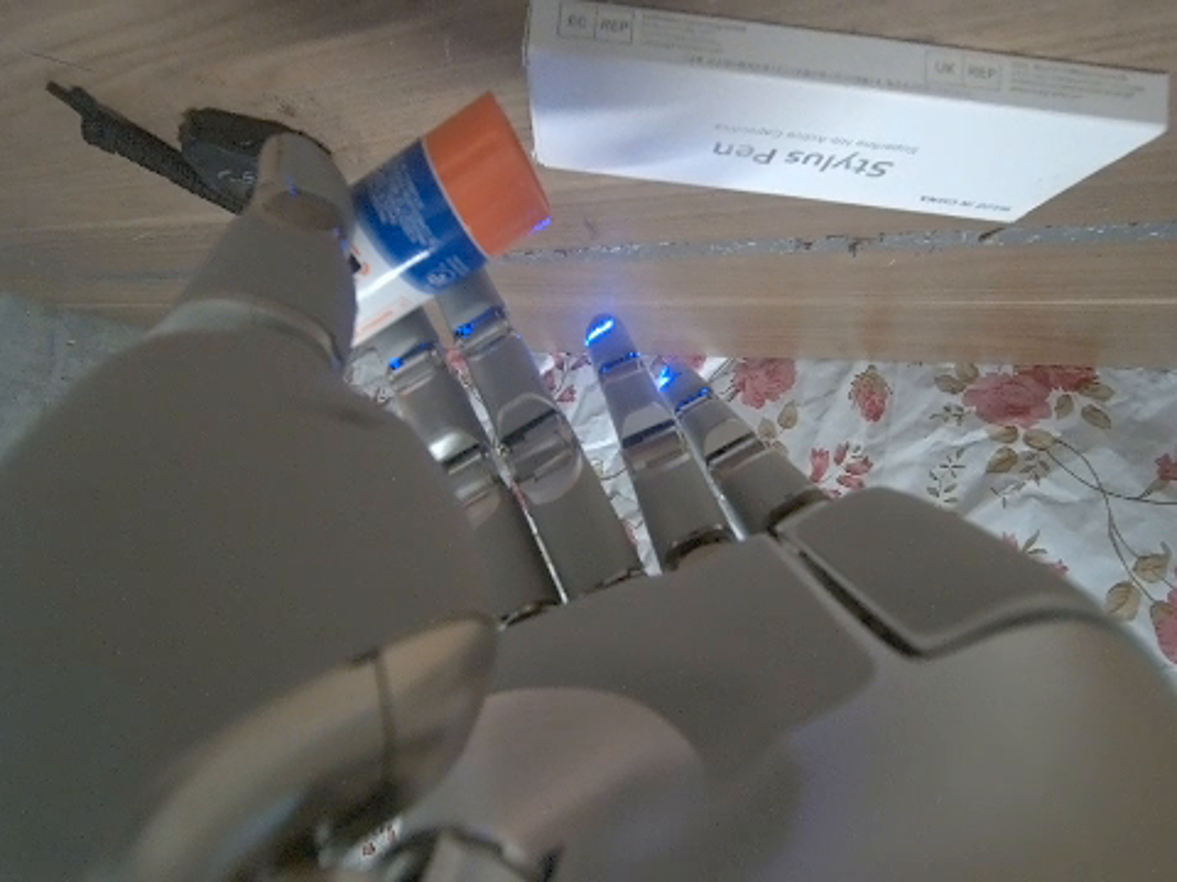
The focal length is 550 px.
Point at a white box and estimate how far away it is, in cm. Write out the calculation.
Pixel: (685, 99)
Endpoints: (528, 79), (1122, 154)
Size in the image = √((1122 - 528)² + (154 - 79)²) = 599 px
Real size ≈ 18.5 cm
Depth = focal length × real size / size in the image = 550 × 18.5 / 599 = 17.0 cm
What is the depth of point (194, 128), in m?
0.227
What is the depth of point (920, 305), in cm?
35.6
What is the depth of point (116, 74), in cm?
21.0
